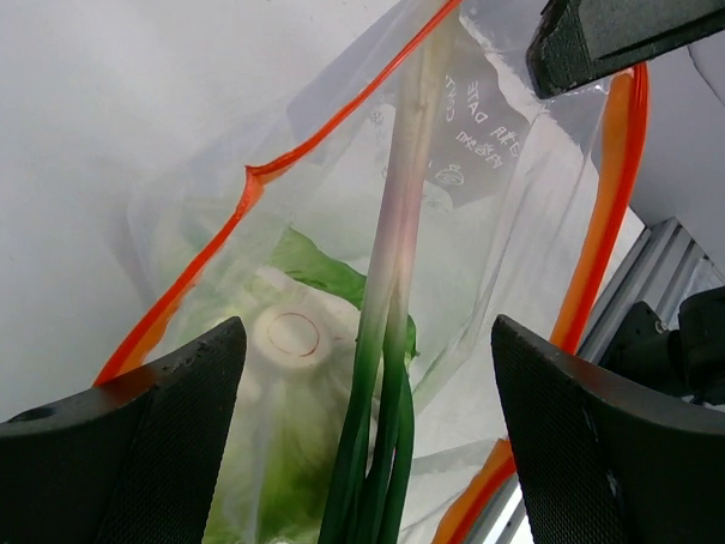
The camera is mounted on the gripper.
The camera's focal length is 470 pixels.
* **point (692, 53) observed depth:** 22 inches
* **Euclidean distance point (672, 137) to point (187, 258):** 25 inches
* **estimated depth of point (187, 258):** 13 inches
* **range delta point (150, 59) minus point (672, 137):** -9 inches
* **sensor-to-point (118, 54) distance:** 15 inches
